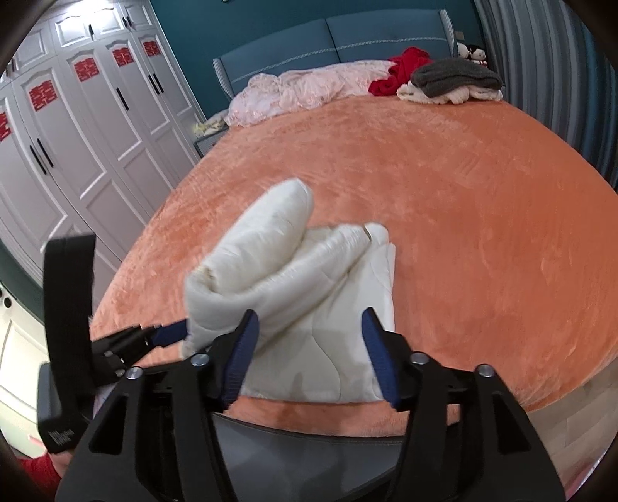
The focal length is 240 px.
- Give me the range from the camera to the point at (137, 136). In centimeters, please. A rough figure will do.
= 125
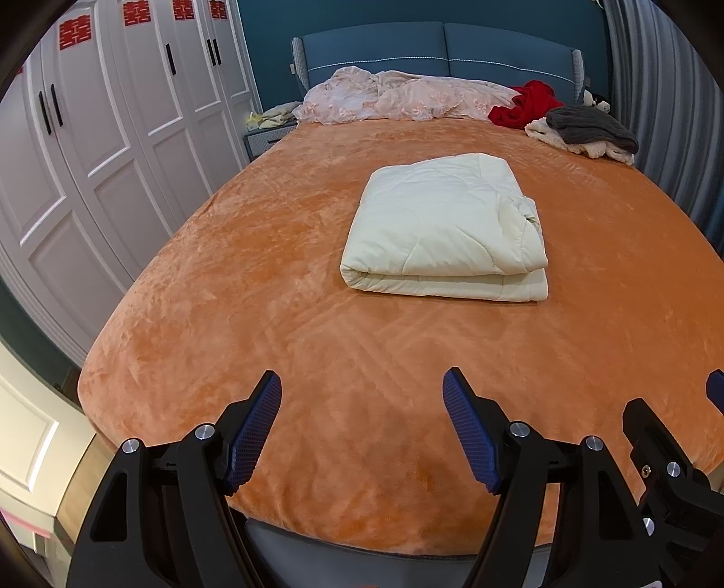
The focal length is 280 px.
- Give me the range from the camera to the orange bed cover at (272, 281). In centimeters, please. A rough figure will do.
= 41
